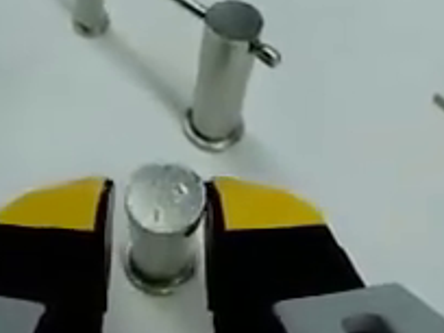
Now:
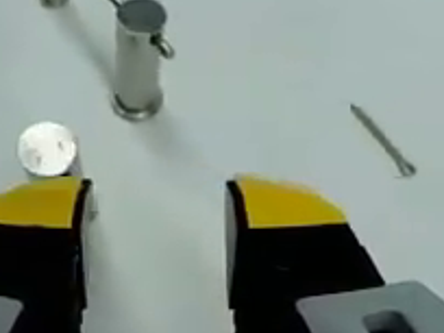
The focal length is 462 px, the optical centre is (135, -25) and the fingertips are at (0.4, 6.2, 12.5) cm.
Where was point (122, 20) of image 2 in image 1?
[213, 28]
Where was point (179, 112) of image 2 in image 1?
[263, 134]
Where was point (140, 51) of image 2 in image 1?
[231, 64]
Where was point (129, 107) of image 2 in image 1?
[209, 137]
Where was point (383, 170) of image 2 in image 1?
out of view
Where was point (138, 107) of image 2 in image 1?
[219, 136]
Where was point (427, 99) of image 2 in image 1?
out of view
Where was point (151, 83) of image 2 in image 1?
[235, 107]
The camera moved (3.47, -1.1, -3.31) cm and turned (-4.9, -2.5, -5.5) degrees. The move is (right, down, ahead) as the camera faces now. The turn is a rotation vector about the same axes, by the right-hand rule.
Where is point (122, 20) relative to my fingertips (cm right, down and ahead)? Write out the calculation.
Same point in image 1: (213, 28)
Lens distortion: small
Without the rotation = (213, 28) rotated by (4.9, 2.5, 5.5) degrees = (230, -3)
Shift in x = 230 − 122 = 108 px
Pixels from centre = 230 − 135 = 95 px
Depth = (focal length × move right − pixels from centre × move ahead) / shift = (462 × 3.47 − 95 × (-3.31)) / 108 = (1603.14 − (-314.45)) / 108 = 1917.59 / 108 = 17.8 cm
Right of the camera = (x − centre x) × depth / focal length = (122 − 135) × 17.8 / 462 = -0.5 cm
Down from the camera = (y − centre y) × depth / focal length = (20 − (-25)) × 17.8 / 462 = 1.7 cm
From the fingertips = (right, down, depth) − fingertips = (-0.5, 1.7, 17.8) − (0.4, 6.2, 12.5) = (-0.9, -4.5, 5.3) cm
Between the fingers? no
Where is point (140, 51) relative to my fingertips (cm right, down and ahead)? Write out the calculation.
Same point in image 1: (231, 64)
Lens distortion: small
Without the rotation = (231, 64) rotated by (4.9, 2.5, 5.5) degrees = (244, 34)
Shift in x = 244 − 140 = 104 px
Pixels from centre = 244 − 135 = 109 px
Depth = (focal length × move right − pixels from centre × move ahead) / shift = (462 × 3.47 − 109 × (-3.31)) / 104 = (1603.14 − (-360.79)) / 104 = 1963.93 / 104 = 18.9 cm
Right of the camera = (x − centre x) × depth / focal length = (140 − 135) × 18.9 / 462 = 0.2 cm
Down from the camera = (y − centre y) × depth / focal length = (51 − (-25)) × 18.9 / 462 = 3.1 cm
From the fingertips = (right, down, depth) − fingertips = (0.2, 3.1, 18.9) − (0.4, 6.2, 12.5) = (-0.2, -3.1, 6.4) cm
Between the fingers? no
